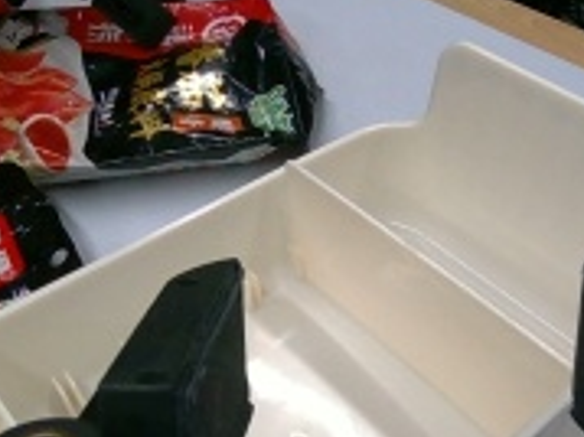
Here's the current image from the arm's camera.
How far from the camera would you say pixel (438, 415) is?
23.6 centimeters or so.
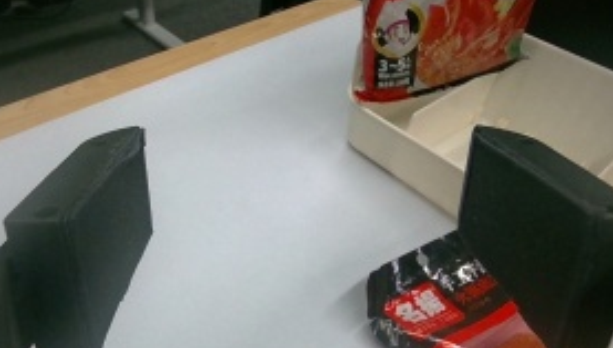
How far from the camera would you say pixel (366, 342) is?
28.5 centimeters or so.
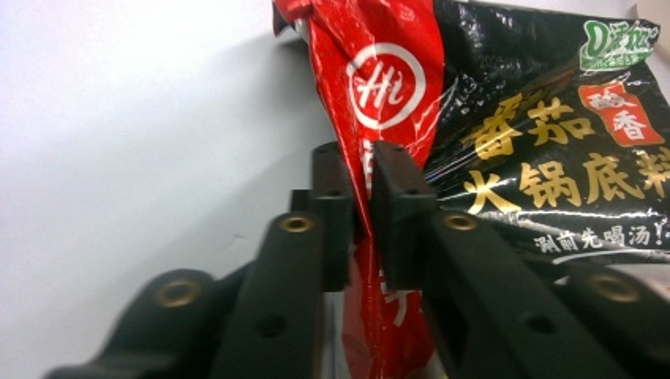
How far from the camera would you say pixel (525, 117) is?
10.7 centimeters or so.
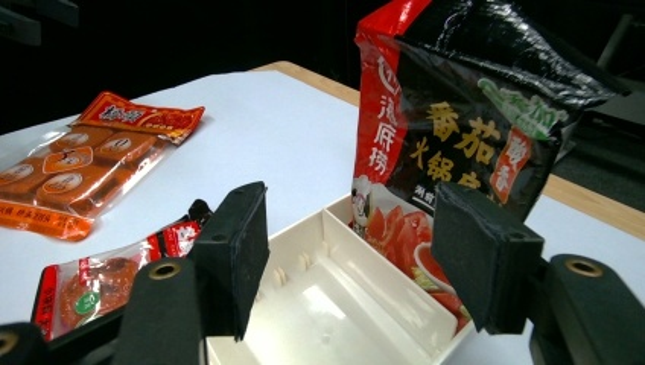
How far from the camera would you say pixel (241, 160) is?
42.5 centimeters or so.
